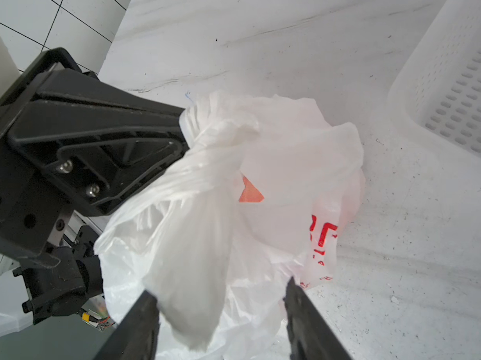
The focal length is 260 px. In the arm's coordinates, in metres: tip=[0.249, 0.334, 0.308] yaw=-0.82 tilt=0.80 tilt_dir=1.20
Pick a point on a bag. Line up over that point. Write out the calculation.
Bag: pixel (219, 275)
Spot straight below the gripper: (224, 300)
Offset right in the image ≈ 0.000 m
Offset up in the image ≈ 0.009 m
Image right, in the arm's axes = (cos(yaw), sin(yaw)) = (cos(-0.82), sin(-0.82)) = (0.682, -0.731)
Image up, in the arm's axes = (-sin(yaw), cos(yaw)) = (0.731, 0.682)
Move = offset right · image right + offset up · image up = 0.000 · (0.682, -0.731) + 0.009 · (0.731, 0.682) = (0.007, 0.006) m
New position = tip + move = (0.249, 0.334) + (0.007, 0.006) = (0.256, 0.340) m
Distance to move = √(0.007² + 0.006²) = 0.009 m
Already lined up (within 0.02 m)? 0.009 < 0.02, so yes
